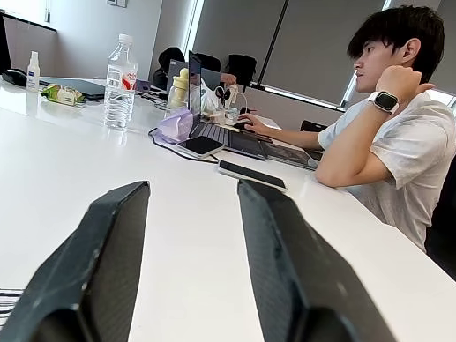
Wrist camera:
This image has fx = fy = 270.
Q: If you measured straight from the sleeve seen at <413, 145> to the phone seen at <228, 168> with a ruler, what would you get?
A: Around 0.464 m, point to point.
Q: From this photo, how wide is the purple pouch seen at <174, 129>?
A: My estimate is 0.100 m.
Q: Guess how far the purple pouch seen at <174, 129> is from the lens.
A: 0.695 m.
